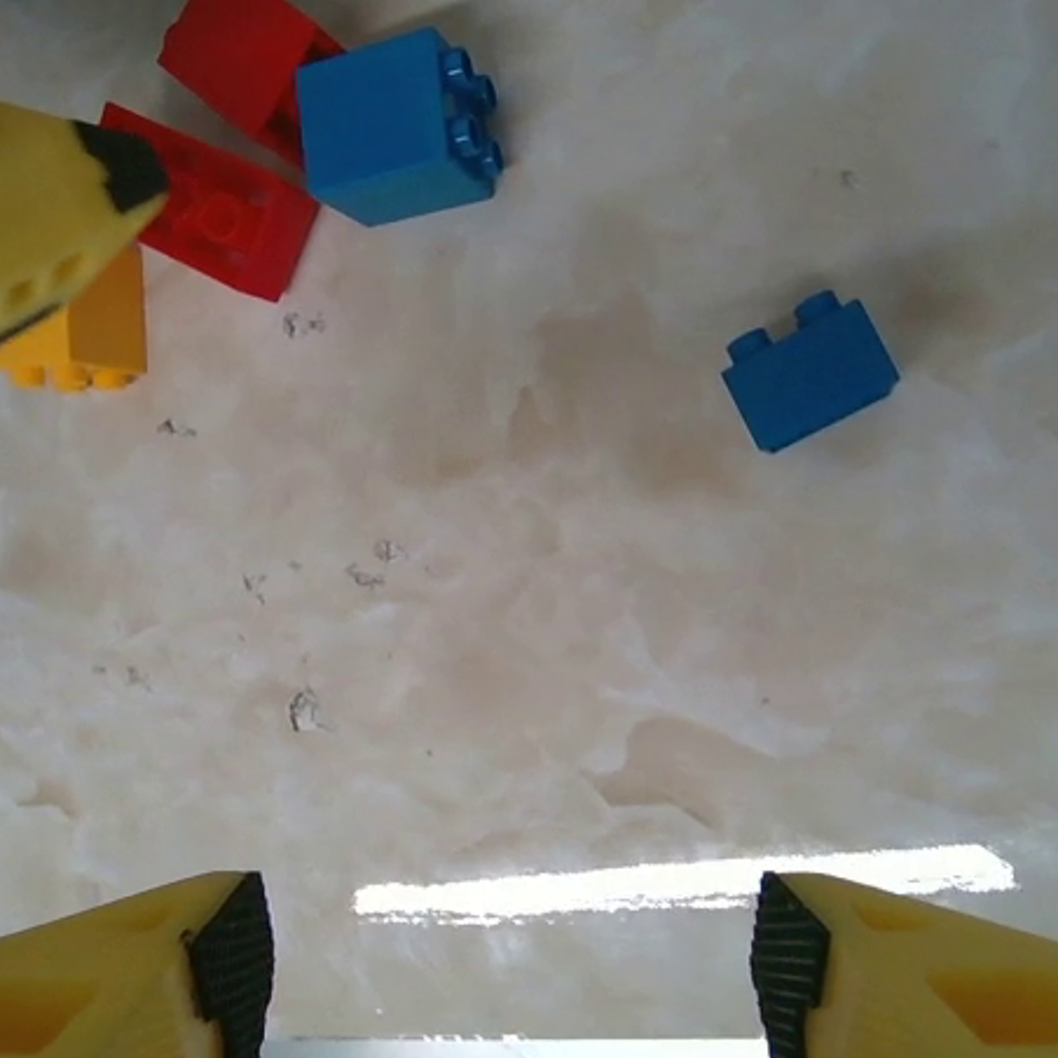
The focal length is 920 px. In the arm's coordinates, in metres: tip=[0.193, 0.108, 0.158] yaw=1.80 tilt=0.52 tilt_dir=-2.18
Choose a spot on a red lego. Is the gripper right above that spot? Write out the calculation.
Red lego: at (235, 221)
Spot straight below the gripper: (722, 668)
Offset right in the image ≈ -0.125 m
Offset up in the image ≈ 0.119 m
Image right, in the arm's axes = (cos(yaw), sin(yaw)) = (cos(1.80), sin(1.80)) = (-0.227, 0.974)
Image up, in the arm's axes = (-sin(yaw), cos(yaw)) = (-0.974, -0.227)
Move = offset right × image right + offset up × image up = -0.125 × (-0.227, 0.974) + 0.119 × (-0.974, -0.227) = (-0.088, -0.149) m
New position = tip + move = (0.193, 0.108) + (-0.088, -0.149) = (0.105, -0.041) m
Distance to move = √((-0.088)² + (-0.149)²) = 0.173 m
Lined up (within 0.02 m)? 0.173 ≥ 0.02, so no
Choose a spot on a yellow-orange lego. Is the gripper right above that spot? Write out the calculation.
Yellow-orange lego: at (83, 347)
Spot straight below the gripper: (722, 668)
Offset right in the image ≈ -0.176 m
Offset up in the image ≈ 0.088 m
Image right, in the arm's axes = (cos(yaw), sin(yaw)) = (cos(1.80), sin(1.80)) = (-0.227, 0.974)
Image up, in the arm's axes = (-sin(yaw), cos(yaw)) = (-0.974, -0.227)
Move = offset right × image right + offset up × image up = -0.176 × (-0.227, 0.974) + 0.088 × (-0.974, -0.227) = (-0.046, -0.191) m
New position = tip + move = (0.193, 0.108) + (-0.046, -0.191) = (0.147, -0.083) m
Distance to move = √((-0.046)² + (-0.191)²) = 0.196 m
Lined up (within 0.02 m)? 0.196 ≥ 0.02, so no
